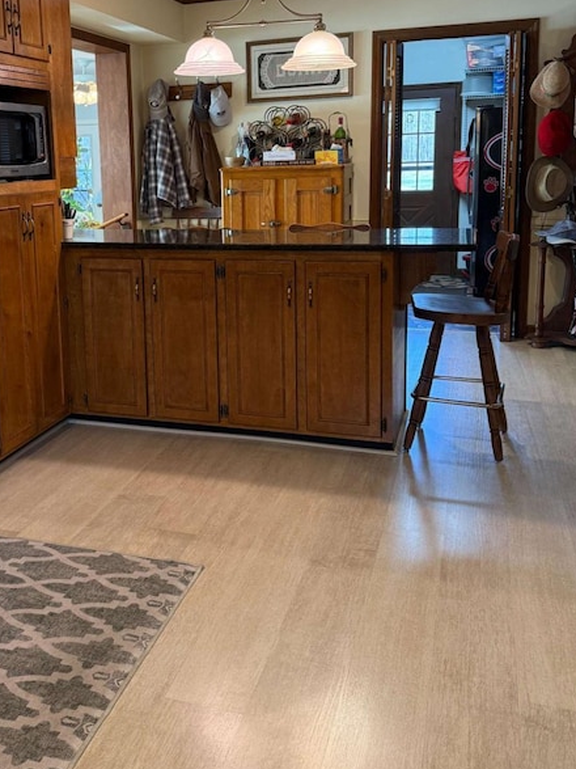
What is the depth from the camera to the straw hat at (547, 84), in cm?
504.7
